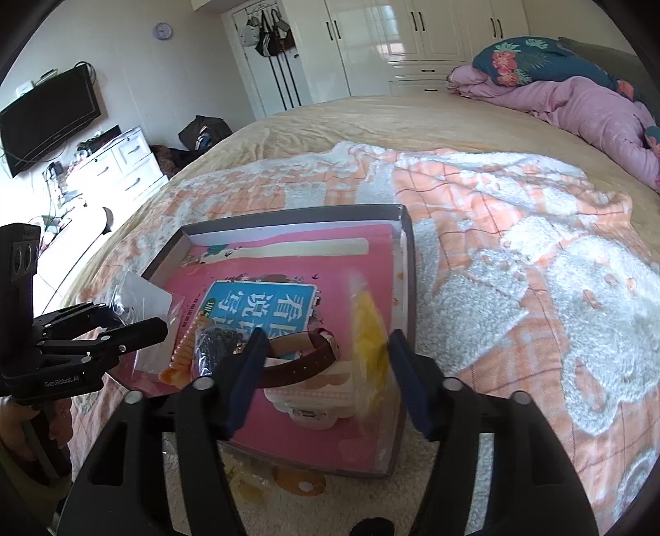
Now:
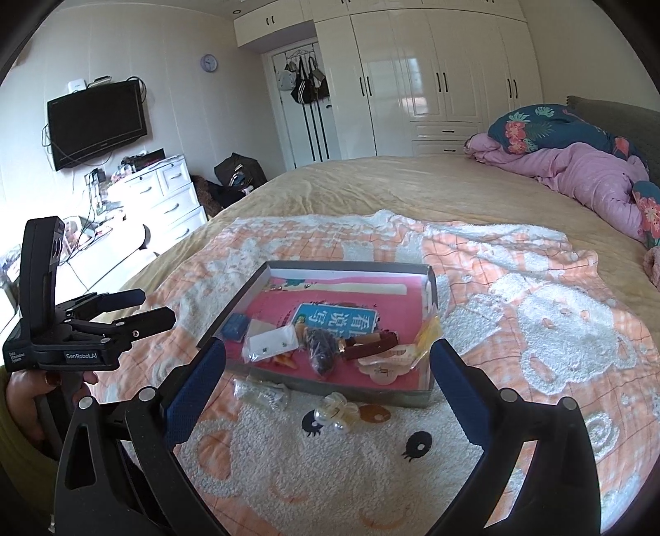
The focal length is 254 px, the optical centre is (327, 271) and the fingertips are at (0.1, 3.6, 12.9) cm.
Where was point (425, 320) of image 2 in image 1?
[398, 301]
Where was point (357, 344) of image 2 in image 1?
[269, 360]
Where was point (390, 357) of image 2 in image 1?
[320, 388]
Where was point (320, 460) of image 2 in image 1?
out of view
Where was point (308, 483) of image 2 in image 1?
out of view
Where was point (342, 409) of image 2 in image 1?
[238, 475]
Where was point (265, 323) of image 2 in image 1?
[171, 315]
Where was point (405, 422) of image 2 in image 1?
[350, 502]
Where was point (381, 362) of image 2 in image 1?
[305, 404]
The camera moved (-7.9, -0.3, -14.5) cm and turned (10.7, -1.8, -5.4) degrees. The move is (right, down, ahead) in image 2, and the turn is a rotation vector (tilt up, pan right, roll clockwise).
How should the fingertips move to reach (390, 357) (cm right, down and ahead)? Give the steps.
Match in image 1: (320, 388)
Lens distortion: small
With the camera's turn undone = (320, 388) rotated by (-10.7, 1.8, 5.4) degrees = (313, 450)
Shift in y = 450 - 357 = 93 px
Pixels from centre = 450 - 271 = 179 px
Depth = (focal length * move down - pixels from centre * move ahead) / shift = (254 * (-0.3) - 179 * (-14.5)) / 93 = (-76.2 - (-2595.5)) / 93 = 2519.3 / 93 = 27.1 cm
Right of the camera ~ 7.1 cm
Down from the camera ~ 9.8 cm
From the fingertips = (right, down, depth) - fingertips = (7.1, 9.8, 27.1) - (0.1, 3.6, 12.9) = (7.0, 6.2, 14.2) cm
Would the fingertips close on that exact spot? no
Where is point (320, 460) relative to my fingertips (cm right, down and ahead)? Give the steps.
Match in image 1: out of view, so can't triangulate
Depth by eye ~ 19.8 cm
Right of the camera ~ -0.7 cm
Down from the camera ~ 18.6 cm
From the fingertips = (right, down, depth) - fingertips = (-0.7, 18.6, 19.8) - (0.1, 3.6, 12.9) = (-0.8, 15.0, 6.9) cm
Would the fingertips close on that exact spot? no
